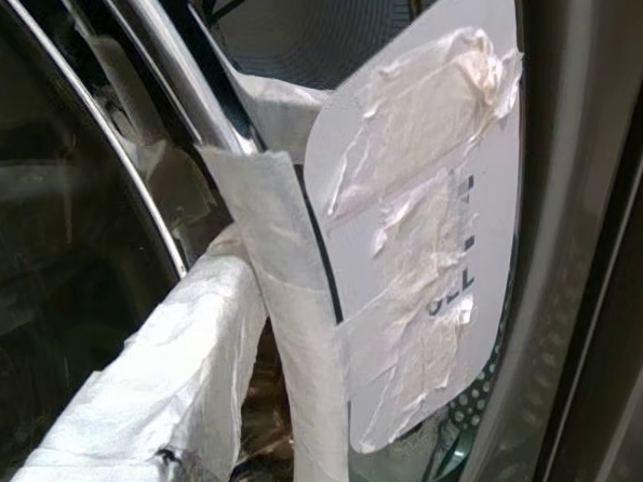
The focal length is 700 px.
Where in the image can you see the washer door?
[5,175]

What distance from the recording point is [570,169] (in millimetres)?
225

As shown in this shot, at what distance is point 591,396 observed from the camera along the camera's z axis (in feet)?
0.98

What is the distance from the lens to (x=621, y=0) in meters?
0.19

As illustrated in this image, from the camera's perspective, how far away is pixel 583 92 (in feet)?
0.67

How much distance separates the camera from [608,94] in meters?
0.21

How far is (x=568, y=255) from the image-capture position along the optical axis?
0.25m

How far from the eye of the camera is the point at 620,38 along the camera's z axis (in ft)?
0.64

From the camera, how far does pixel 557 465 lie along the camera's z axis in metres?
0.34
